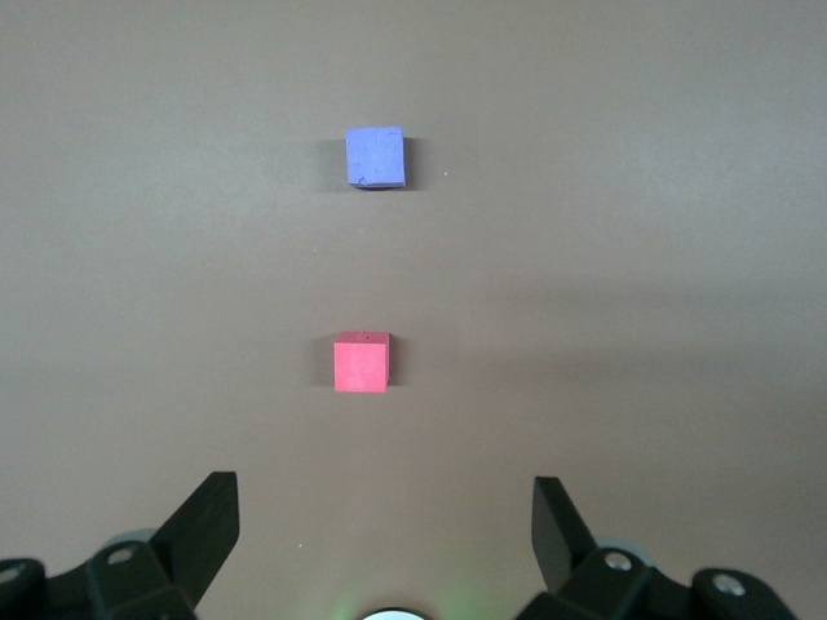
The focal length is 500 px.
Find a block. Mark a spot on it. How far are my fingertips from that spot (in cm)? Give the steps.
Where the fingertips would meet: pixel (386, 504), depth ≈ 16.4 cm
Block: pixel (375, 147), depth ≈ 53.7 cm
Ahead = object depth - fingertip depth = 53.7 - 16.4 = 37.3 cm
Right of the fingertips ≈ -3.5 cm
Down from the fingertips ≈ -24.2 cm
Straight-line distance = sqrt(ahead^2 + right^2 + down^2) = sqrt(37.3^2 + (-3.5)^2 + (-24.2)^2) = 44.6 cm
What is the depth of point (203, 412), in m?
0.651
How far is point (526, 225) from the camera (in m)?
0.609
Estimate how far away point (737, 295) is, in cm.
62.3
